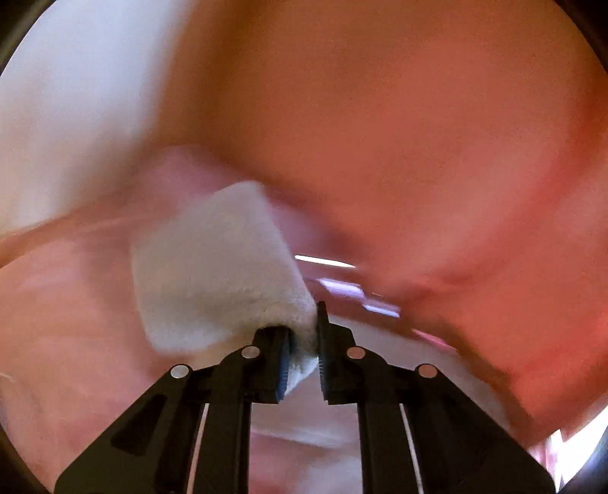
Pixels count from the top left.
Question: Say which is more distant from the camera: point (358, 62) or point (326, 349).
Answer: Point (358, 62)

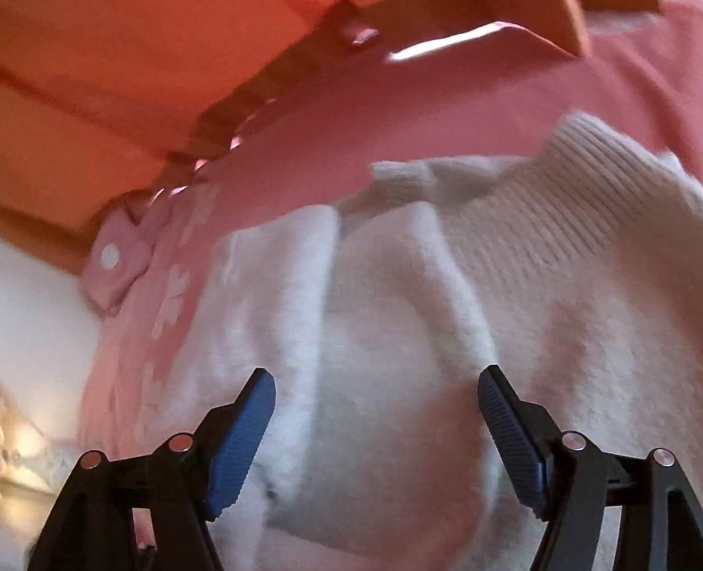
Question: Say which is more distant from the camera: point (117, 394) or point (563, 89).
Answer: Point (117, 394)

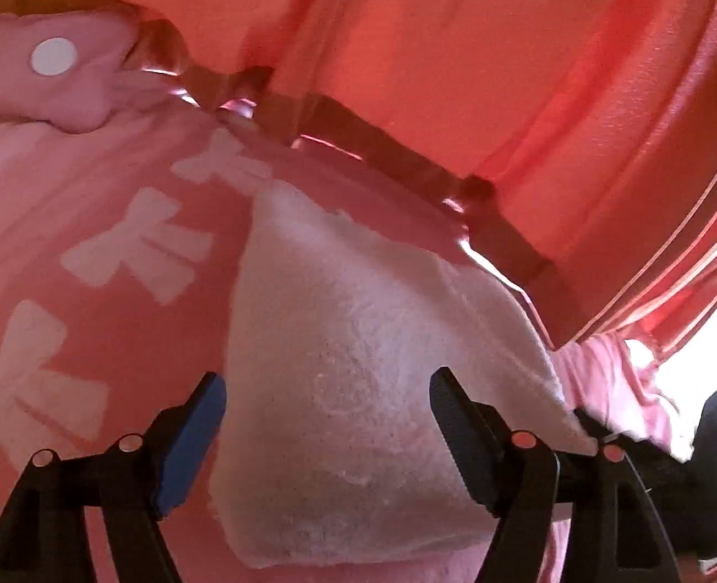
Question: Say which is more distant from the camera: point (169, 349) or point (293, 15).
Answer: Point (293, 15)

